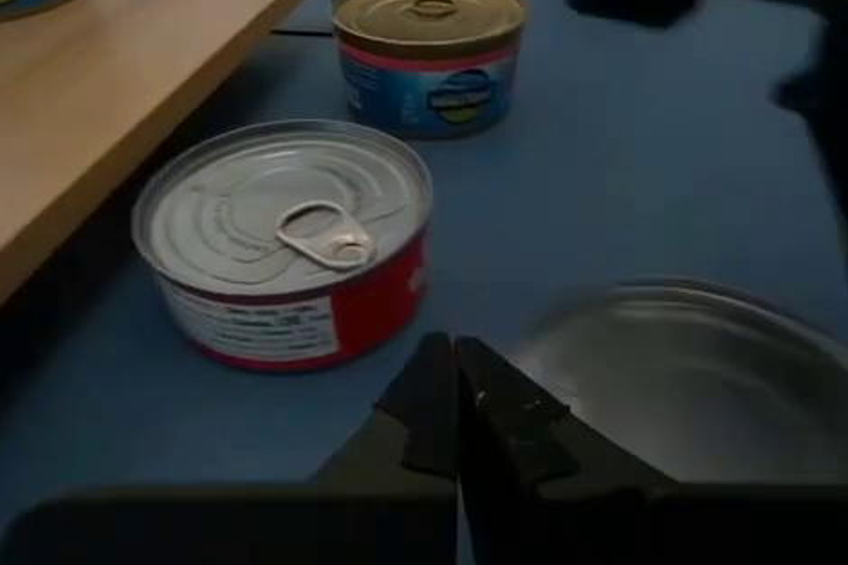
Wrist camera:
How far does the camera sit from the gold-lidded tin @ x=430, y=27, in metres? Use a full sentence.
The camera is separated from the gold-lidded tin @ x=430, y=27 by 0.244 metres.
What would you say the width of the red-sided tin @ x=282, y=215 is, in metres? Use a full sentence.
The real width of the red-sided tin @ x=282, y=215 is roughly 0.076 metres.
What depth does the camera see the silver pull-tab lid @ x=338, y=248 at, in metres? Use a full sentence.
The distance between the lens and the silver pull-tab lid @ x=338, y=248 is 0.156 metres.
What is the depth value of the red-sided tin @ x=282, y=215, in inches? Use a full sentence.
The camera sees the red-sided tin @ x=282, y=215 at a depth of 6.6 inches.
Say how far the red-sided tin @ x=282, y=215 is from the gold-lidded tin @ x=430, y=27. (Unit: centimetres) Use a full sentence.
The actual distance between the red-sided tin @ x=282, y=215 and the gold-lidded tin @ x=430, y=27 is close to 12.3 centimetres.
